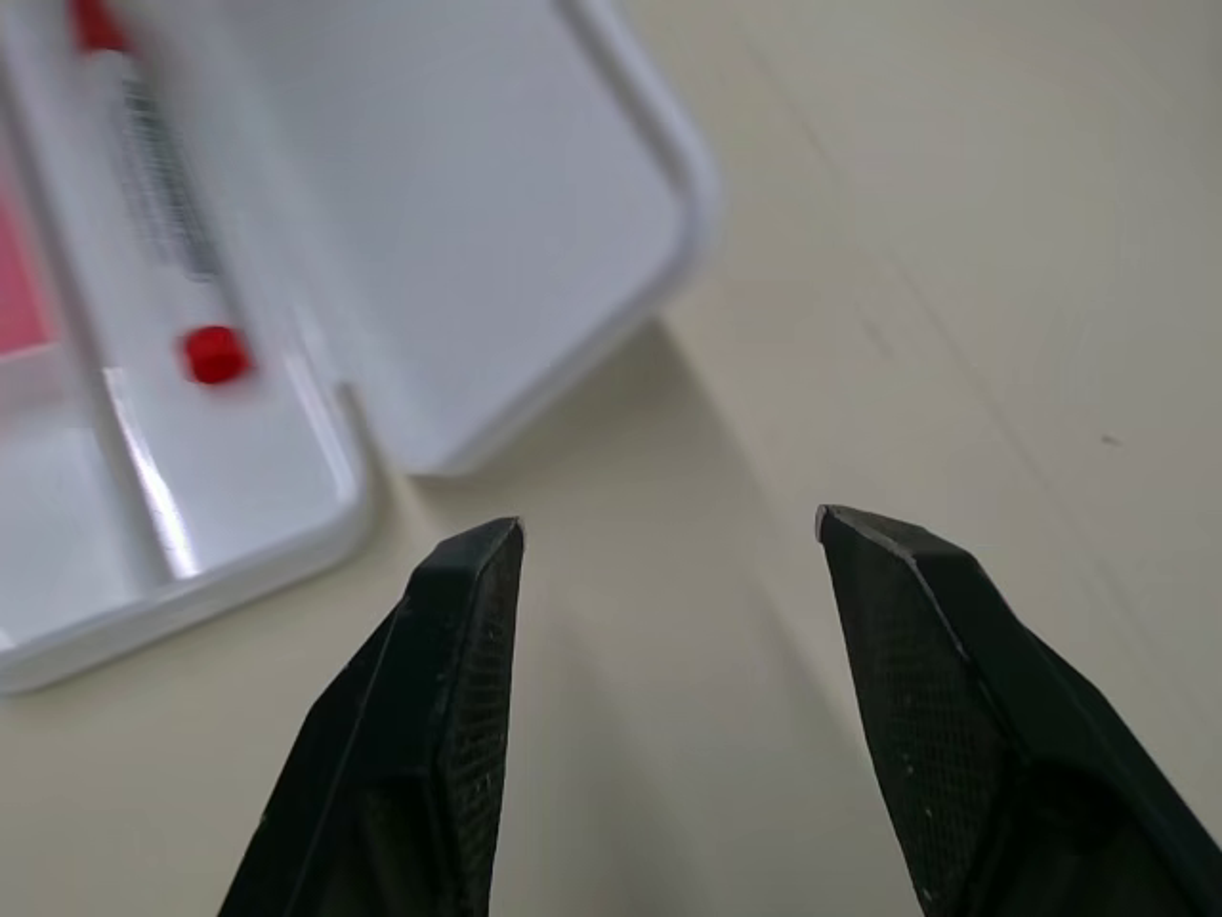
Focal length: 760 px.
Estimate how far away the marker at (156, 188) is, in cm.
18.7
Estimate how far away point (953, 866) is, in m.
0.067
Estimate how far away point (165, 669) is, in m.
0.152
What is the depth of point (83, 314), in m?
0.173
